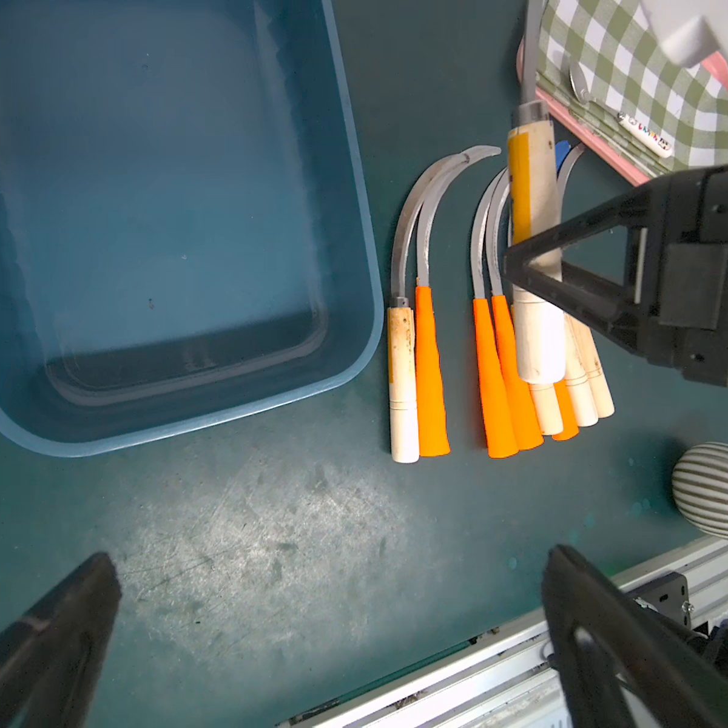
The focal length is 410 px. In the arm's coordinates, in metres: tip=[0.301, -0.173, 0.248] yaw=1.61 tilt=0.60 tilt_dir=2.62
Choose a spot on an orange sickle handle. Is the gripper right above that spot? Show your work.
Orange sickle handle: pixel (428, 372)
Going straight down, the gripper lands at: (213, 434)
Gap right in the picture: about 0.187 m
Gap up in the picture: about 0.045 m
Picture right, in the arm's axes = (cos(yaw), sin(yaw)) = (cos(1.61), sin(1.61)) = (-0.039, 0.999)
Picture up, in the arm's axes = (-sin(yaw), cos(yaw)) = (-0.999, -0.039)
Move = gap right * picture right + gap up * picture up = 0.187 * (-0.039, 0.999) + 0.045 * (-0.999, -0.039) = (-0.052, 0.185) m
Target = tip + move = (0.301, -0.173) + (-0.052, 0.185) = (0.249, 0.012) m
Length of the move = sqrt((-0.052)^2 + 0.185^2) = 0.192 m
Lined up (within 0.02 m)? 0.192 >= 0.02, so no
